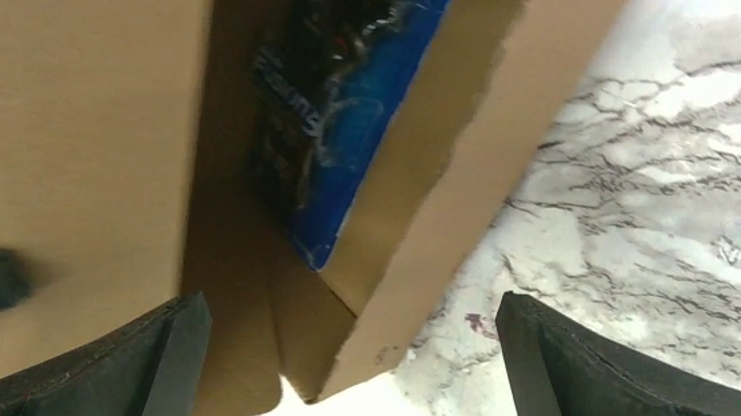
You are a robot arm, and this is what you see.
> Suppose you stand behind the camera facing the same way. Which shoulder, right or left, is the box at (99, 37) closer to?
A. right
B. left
B.
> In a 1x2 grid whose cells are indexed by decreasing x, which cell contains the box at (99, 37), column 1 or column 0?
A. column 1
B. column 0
A.
